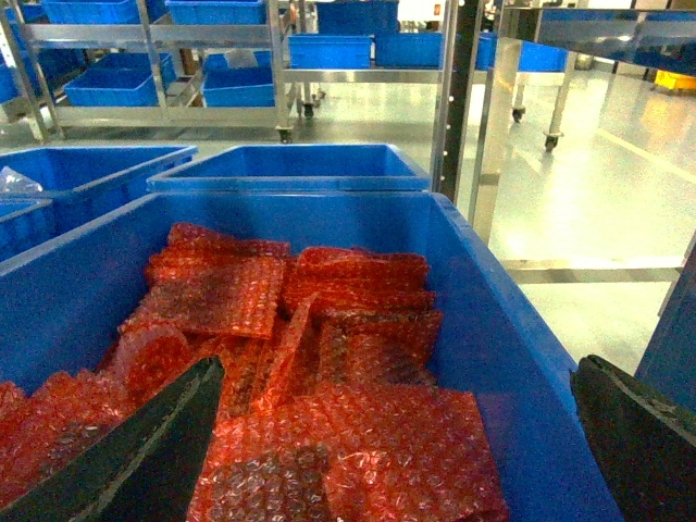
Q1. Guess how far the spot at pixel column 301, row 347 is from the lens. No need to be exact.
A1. roughly 14 inches

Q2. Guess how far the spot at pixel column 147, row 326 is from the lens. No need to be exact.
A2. roughly 15 inches

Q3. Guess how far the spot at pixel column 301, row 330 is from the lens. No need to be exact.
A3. roughly 14 inches

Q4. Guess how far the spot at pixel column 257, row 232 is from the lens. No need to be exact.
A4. roughly 21 inches

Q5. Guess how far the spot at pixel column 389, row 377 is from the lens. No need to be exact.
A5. roughly 14 inches

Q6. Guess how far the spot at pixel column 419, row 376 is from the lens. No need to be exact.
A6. roughly 16 inches

